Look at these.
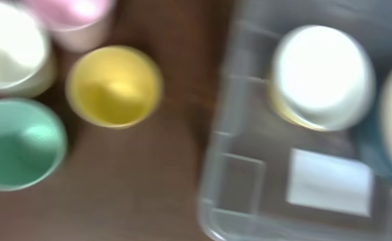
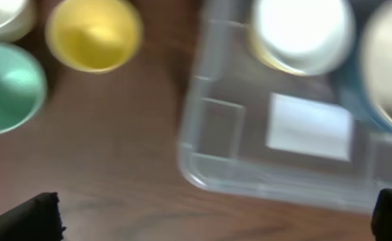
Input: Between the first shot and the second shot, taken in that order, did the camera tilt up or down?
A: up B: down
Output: B
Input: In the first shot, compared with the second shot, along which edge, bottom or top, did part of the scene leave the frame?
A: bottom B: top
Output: A
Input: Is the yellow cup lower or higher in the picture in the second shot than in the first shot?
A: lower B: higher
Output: B
